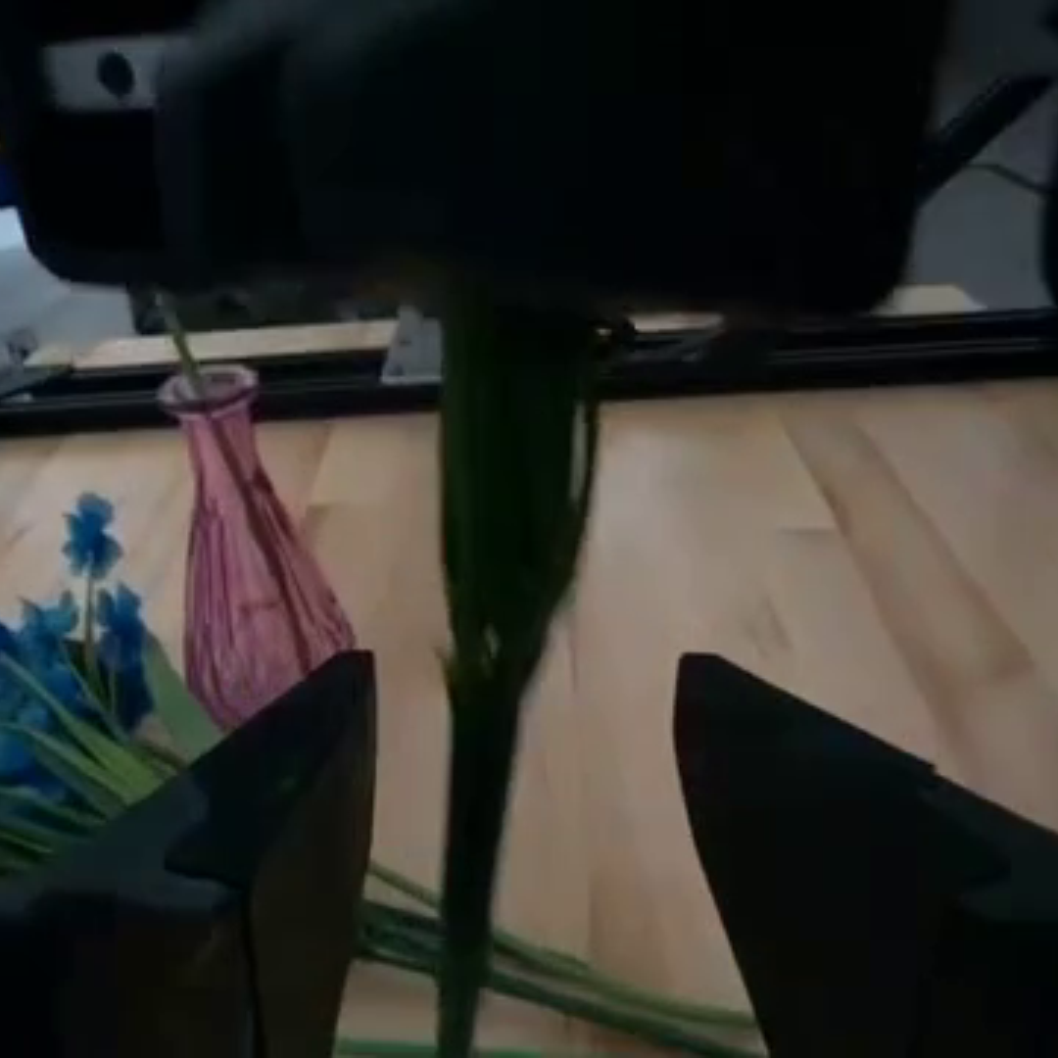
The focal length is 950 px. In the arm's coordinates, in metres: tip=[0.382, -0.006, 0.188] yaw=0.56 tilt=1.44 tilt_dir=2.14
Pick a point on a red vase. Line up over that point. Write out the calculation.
Red vase: pixel (265, 621)
Where the gripper would land: (540, 702)
Error right in the image ≈ -0.088 m
Error up in the image ≈ 0.210 m
Image right, in the arm's axes = (cos(yaw), sin(yaw)) = (cos(0.56), sin(0.56)) = (0.847, 0.531)
Image up, in the arm's axes = (-sin(yaw), cos(yaw)) = (-0.531, 0.847)
Move = error right × image right + error up × image up = -0.088 × (0.847, 0.531) + 0.210 × (-0.531, 0.847) = (-0.186, 0.131) m
Goal = tip + move = (0.382, -0.006) + (-0.186, 0.131) = (0.196, 0.125) m
Length of the move = √((-0.186)² + 0.131²) = 0.228 m
Lined up already (within 0.02 m)? 0.228 ≥ 0.02, so no
